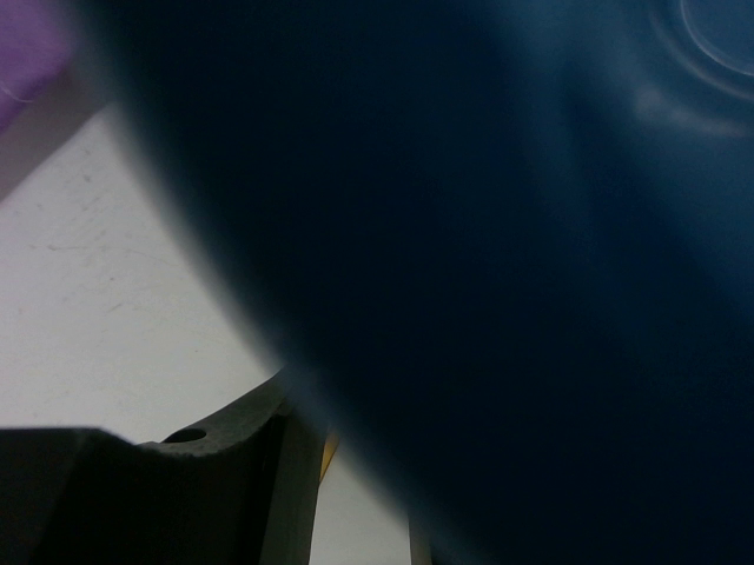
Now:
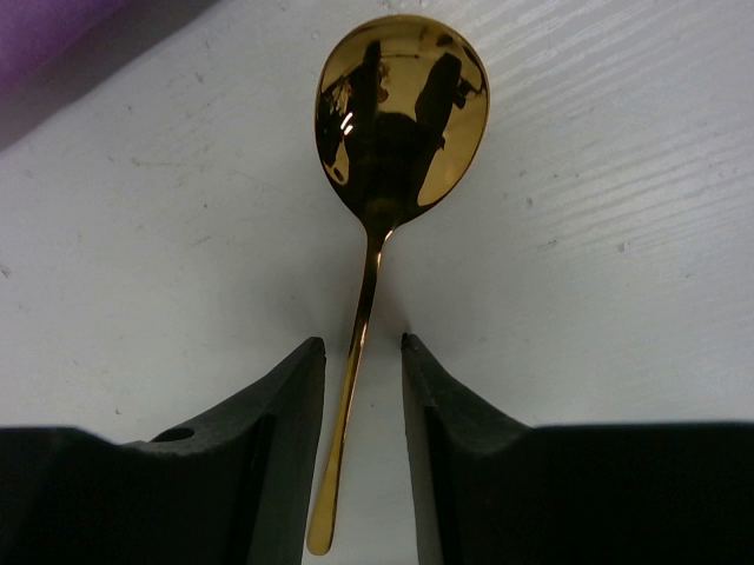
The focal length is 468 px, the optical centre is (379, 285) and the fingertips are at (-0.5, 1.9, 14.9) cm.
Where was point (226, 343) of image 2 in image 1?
[151, 392]
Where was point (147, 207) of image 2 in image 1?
[67, 283]
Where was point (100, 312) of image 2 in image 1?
[46, 371]
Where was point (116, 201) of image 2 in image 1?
[42, 280]
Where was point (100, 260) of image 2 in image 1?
[39, 328]
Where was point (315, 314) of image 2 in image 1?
[217, 362]
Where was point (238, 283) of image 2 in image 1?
[150, 340]
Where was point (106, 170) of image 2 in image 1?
[30, 255]
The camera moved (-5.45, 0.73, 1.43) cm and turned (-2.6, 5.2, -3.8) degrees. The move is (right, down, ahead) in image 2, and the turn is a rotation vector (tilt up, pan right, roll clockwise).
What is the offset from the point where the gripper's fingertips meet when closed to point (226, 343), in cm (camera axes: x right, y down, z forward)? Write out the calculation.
Match in image 1: (151, 392)
Lens distortion: small
With the camera's turn undone = (151, 392) rotated by (2.6, -5.2, 3.8) degrees = (92, 357)
Disparity in x = 92 - 226 = -134 px
Pixels from centre = 92 - 379 = -287 px
Depth = (focal length · move right - pixels from centre · move ahead) / disparity = (468 · (-5.45) - (-287) · 1.43) / (-134) = (-2550.6 - (-410.41)) / (-134) = -2140.19 / (-134) = 16.0 cm
Right of the camera = (x - centre x) · depth / focal length = (226 - 379) · 16.0 / 468 = -5.2 cm
Down from the camera = (y - centre y) · depth / focal length = (343 - 285) · 16.0 / 468 = 2.0 cm
Offset = (right, down, depth) - fingertips = (-5.2, 2.0, 16.0) - (-0.5, 1.9, 14.9) = (-4.7, 0.1, 1.1) cm
Would closing now pinch that exact spot? maybe
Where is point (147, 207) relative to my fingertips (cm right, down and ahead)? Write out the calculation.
Match in image 1: (67, 283)
Lens distortion: small
With the camera's turn undone = (67, 283) rotated by (2.6, -5.2, 3.8) degrees = (2, 237)
Disparity in x = 2 - 147 = -145 px
Pixels from centre = 2 - 379 = -377 px
Depth = (focal length · move right - pixels from centre · move ahead) / disparity = (468 · (-5.45) - (-377) · 1.43) / (-145) = (-2550.6 - (-539.11)) / (-145) = -2011.49 / (-145) = 13.9 cm
Right of the camera = (x - centre x) · depth / focal length = (147 - 379) · 13.9 / 468 = -6.9 cm
Down from the camera = (y - centre y) · depth / focal length = (207 - 285) · 13.9 / 468 = -2.3 cm
Offset = (right, down, depth) - fingertips = (-6.9, -2.3, 13.9) - (-0.5, 1.9, 14.9) = (-6.4, -4.2, -1.0) cm
Would closing now pinch that exact spot? no
